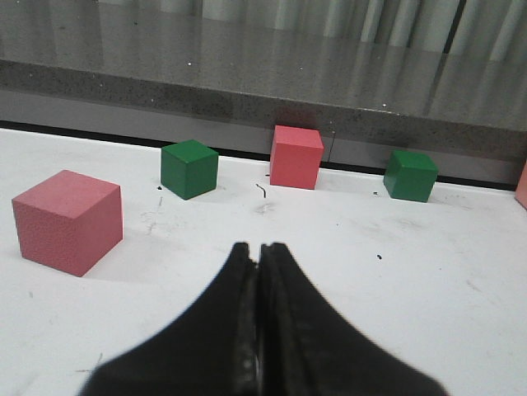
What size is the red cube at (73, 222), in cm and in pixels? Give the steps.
True size: about 9.4 cm
Endpoints: (12, 205), (121, 237)
Size in the image = sqrt((121 - 12)^2 + (237 - 205)^2) = 114 px
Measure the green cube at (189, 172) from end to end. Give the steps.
True size: about 7.1 cm
Endpoints: (189, 140), (189, 198)
Size in the image = 198 - 140 = 58 px
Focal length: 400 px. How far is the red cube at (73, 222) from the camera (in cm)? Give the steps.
Distance = focal length * true size / size in the image = 400 * 9.4 / 114 = 33.0 cm
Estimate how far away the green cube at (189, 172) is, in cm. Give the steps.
Distance = focal length * true size / size in the image = 400 * 7.1 / 58 = 49.0 cm
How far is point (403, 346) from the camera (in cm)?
32.1
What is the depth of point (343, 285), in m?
0.37
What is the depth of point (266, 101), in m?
0.54
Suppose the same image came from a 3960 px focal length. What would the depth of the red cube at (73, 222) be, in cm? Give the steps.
Distance = focal length * true size / size in the image = 3960 * 9.4 / 114 = 326.5 cm
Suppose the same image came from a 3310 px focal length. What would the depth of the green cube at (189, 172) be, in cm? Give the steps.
Distance = focal length * true size / size in the image = 3310 * 7.1 / 58 = 405.2 cm
